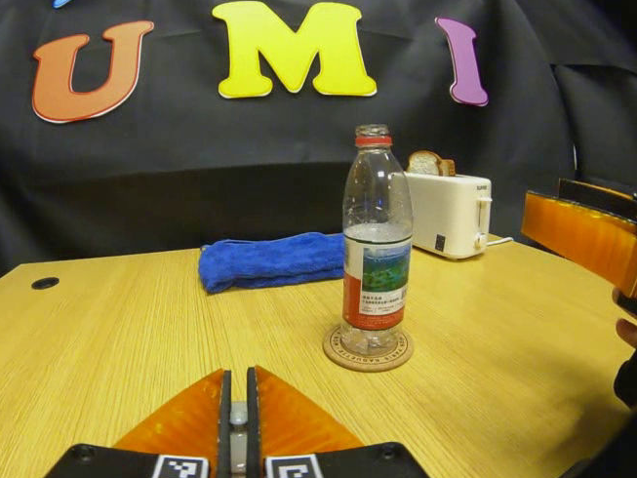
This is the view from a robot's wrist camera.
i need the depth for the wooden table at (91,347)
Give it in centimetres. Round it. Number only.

23

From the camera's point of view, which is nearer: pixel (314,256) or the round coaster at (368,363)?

round coaster at (368,363)

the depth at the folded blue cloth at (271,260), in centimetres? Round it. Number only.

45

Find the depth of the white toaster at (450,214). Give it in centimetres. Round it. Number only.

49

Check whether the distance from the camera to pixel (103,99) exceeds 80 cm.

no

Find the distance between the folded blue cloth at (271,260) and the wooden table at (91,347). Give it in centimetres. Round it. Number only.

28

